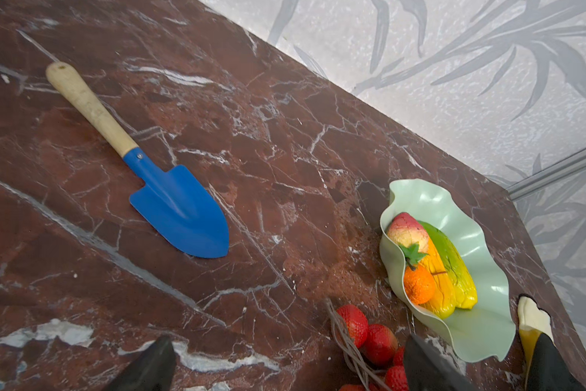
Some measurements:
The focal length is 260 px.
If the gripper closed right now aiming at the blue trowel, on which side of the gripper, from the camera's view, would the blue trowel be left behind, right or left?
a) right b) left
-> b) left
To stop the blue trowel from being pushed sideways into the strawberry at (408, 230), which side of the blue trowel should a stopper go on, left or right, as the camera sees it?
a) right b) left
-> a) right
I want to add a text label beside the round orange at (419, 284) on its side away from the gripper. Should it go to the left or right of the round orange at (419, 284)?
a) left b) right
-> b) right
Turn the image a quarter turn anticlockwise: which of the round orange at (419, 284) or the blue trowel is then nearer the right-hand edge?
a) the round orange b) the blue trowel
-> a) the round orange
